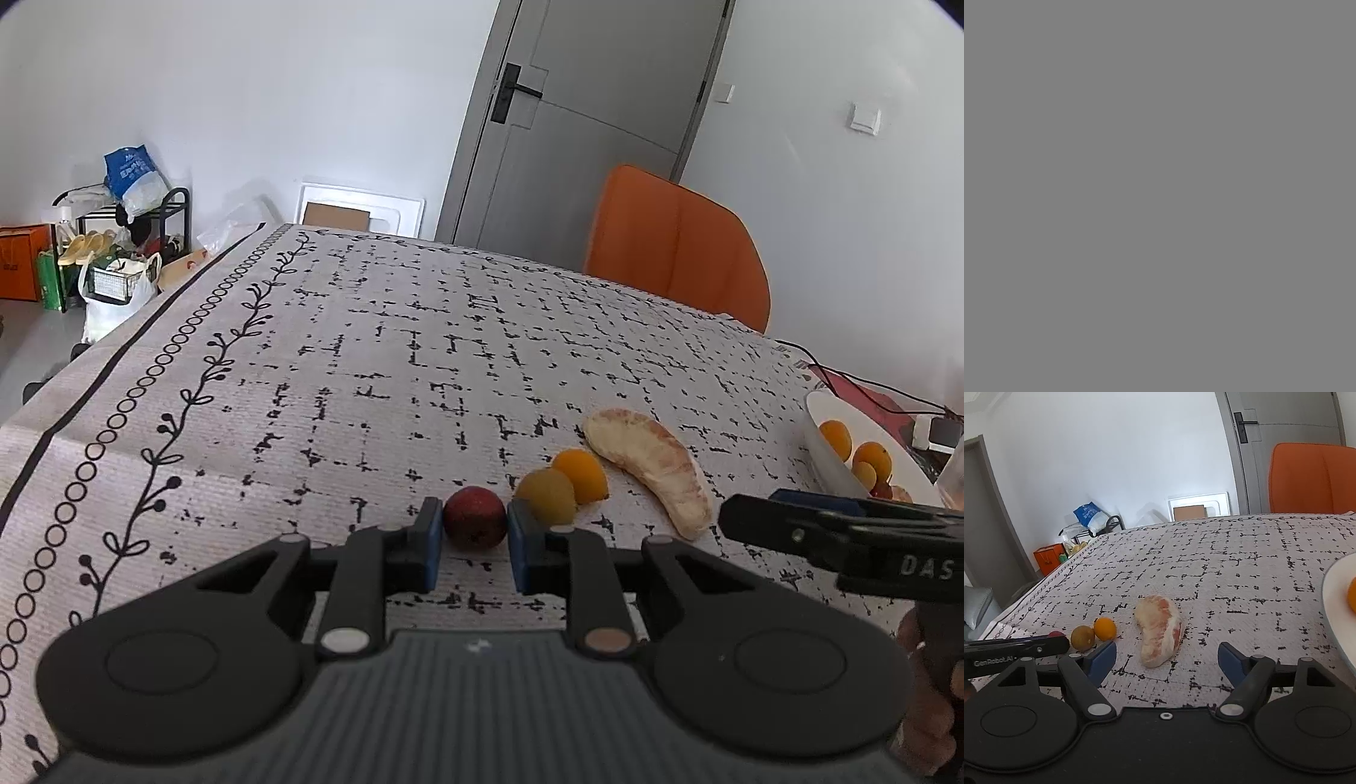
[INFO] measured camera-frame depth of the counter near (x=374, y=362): 25 cm
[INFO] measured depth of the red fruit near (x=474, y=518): 15 cm
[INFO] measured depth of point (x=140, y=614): 5 cm
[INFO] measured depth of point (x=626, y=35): 119 cm
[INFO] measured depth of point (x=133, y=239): 126 cm
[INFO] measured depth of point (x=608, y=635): 6 cm
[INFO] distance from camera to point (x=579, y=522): 19 cm
